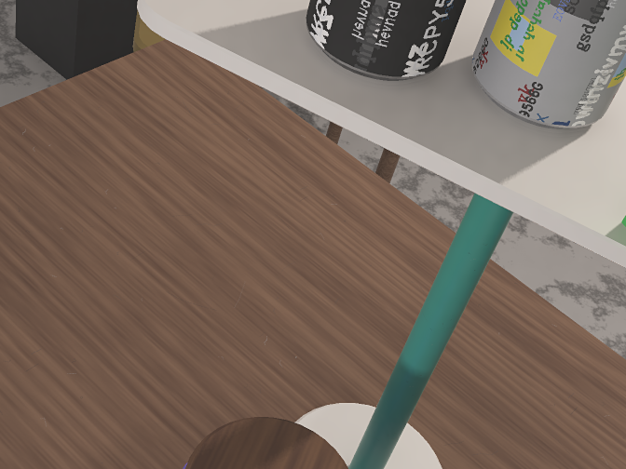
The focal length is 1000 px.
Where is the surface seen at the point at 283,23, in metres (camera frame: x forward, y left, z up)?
(0.367, 0.011, 0.077)

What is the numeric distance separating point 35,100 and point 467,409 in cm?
38.9

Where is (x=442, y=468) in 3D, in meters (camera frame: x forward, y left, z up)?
(0.592, -0.076, -0.139)

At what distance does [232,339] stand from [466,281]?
0.227 metres

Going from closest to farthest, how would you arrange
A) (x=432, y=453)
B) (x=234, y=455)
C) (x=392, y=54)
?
(x=392, y=54)
(x=234, y=455)
(x=432, y=453)

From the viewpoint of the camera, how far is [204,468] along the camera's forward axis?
407 millimetres

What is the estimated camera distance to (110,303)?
2.073 ft

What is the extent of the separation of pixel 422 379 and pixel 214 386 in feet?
0.519

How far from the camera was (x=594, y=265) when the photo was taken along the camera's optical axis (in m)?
1.980

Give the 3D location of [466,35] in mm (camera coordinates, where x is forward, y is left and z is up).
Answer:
(389, -60, 77)

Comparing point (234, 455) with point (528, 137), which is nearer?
point (528, 137)

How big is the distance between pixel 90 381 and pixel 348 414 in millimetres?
154

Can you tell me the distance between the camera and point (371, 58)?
0.344 metres

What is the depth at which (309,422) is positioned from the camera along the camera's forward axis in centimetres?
59.2

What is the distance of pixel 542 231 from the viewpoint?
2.018 meters

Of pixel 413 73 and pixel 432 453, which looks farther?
pixel 432 453

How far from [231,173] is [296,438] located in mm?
346

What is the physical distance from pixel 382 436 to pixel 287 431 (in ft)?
0.386

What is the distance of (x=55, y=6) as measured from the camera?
1.927 metres

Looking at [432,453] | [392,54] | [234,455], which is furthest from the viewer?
[432,453]

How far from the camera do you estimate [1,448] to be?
0.546 m

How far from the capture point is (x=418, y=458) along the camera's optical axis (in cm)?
59.2

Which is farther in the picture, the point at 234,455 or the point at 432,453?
the point at 432,453
